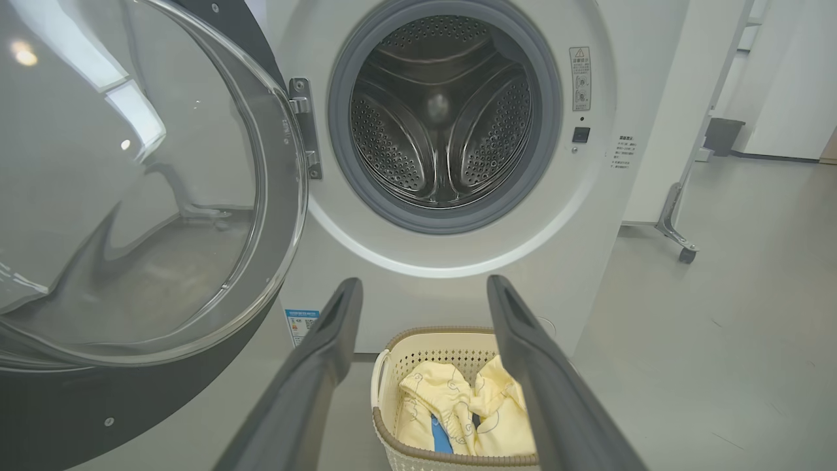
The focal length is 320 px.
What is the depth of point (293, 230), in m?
0.335
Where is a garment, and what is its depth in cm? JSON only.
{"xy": [437, 388], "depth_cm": 51.9}
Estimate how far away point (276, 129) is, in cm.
31.9
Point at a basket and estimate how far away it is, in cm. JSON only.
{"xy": [458, 345], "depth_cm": 56.9}
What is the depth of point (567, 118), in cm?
45.3
